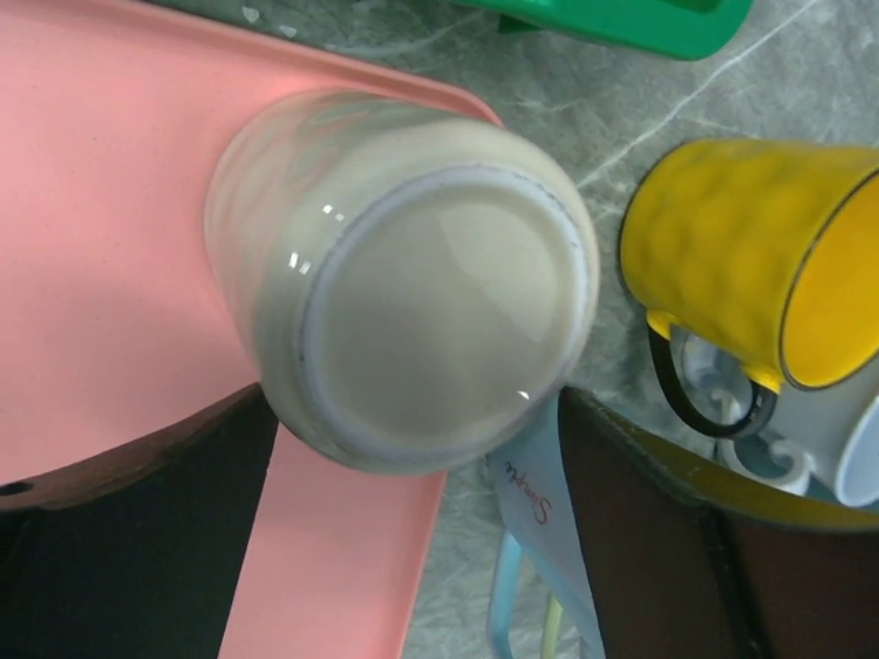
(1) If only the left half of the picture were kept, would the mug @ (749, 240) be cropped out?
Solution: yes
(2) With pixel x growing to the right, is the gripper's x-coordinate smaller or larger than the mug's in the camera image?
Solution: smaller
